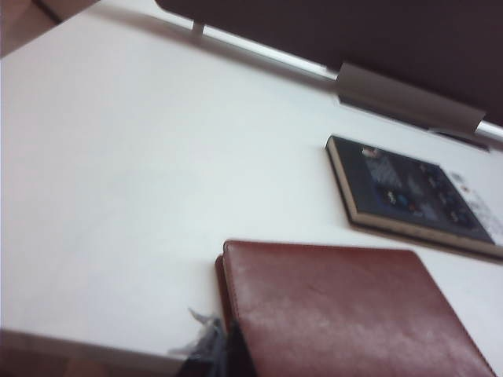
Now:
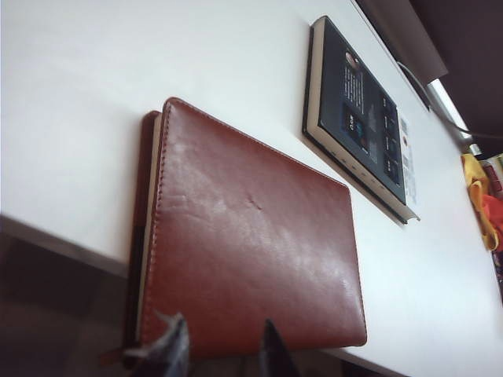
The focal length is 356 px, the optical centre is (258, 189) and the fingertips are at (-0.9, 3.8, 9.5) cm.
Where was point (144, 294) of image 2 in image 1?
out of view
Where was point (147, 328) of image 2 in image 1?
out of view
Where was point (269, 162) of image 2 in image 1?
[319, 256]
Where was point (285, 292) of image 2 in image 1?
[379, 360]
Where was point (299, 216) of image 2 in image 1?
[365, 289]
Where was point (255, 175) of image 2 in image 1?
[310, 269]
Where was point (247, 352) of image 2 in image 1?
out of view
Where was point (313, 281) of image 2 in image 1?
[405, 342]
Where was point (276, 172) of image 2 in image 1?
[329, 261]
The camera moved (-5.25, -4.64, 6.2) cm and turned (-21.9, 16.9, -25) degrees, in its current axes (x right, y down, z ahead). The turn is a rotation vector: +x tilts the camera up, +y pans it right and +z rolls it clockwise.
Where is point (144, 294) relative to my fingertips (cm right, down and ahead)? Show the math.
Same point in image 1: out of view, so can't triangulate
Estimated depth: about 17.3 cm
Right of the camera = (x - centre x) * depth / focal length = (144 - 258) * 17.3 / 356 = -5.5 cm
Down from the camera = (y - centre y) * depth / focal length = (294 - 189) * 17.3 / 356 = 5.1 cm
Offset = (right, down, depth) - fingertips = (-5.5, 5.1, 17.3) - (-0.9, 3.8, 9.5) = (-4.6, 1.3, 7.8) cm
Would the fingertips close on that exact spot? no
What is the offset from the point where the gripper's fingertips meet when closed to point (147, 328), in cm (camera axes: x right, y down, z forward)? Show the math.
Same point in image 1: out of view, so can't triangulate
Estimated depth: about 16.8 cm
Right of the camera = (x - centre x) * depth / focal length = (147 - 258) * 16.8 / 356 = -5.2 cm
Down from the camera = (y - centre y) * depth / focal length = (328 - 189) * 16.8 / 356 = 6.6 cm
Offset = (right, down, depth) - fingertips = (-5.2, 6.6, 16.8) - (-0.9, 3.8, 9.5) = (-4.3, 2.8, 7.3) cm
Would the fingertips close on that exact spot? no
